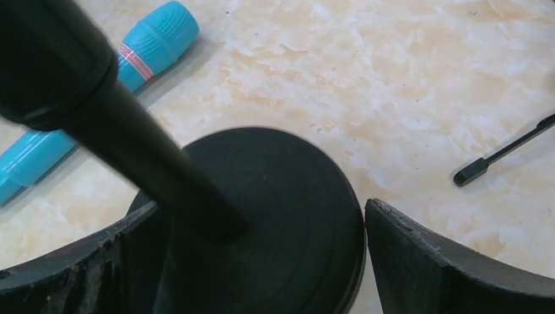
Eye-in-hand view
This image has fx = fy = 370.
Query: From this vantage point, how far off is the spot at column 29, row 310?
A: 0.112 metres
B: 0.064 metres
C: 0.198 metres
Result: B
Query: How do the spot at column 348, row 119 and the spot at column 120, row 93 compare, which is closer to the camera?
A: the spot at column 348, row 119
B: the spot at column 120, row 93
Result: B
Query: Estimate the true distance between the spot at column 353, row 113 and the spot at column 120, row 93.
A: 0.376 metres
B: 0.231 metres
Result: B
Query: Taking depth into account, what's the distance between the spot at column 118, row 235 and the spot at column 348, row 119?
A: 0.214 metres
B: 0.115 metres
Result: A
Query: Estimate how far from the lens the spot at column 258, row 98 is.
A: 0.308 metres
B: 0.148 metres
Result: A
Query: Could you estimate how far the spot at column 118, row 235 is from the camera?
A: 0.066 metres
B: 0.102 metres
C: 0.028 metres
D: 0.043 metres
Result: B
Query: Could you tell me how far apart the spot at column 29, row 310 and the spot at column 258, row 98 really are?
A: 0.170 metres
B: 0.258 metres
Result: B
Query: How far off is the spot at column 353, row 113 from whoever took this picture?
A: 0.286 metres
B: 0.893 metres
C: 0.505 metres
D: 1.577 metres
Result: A
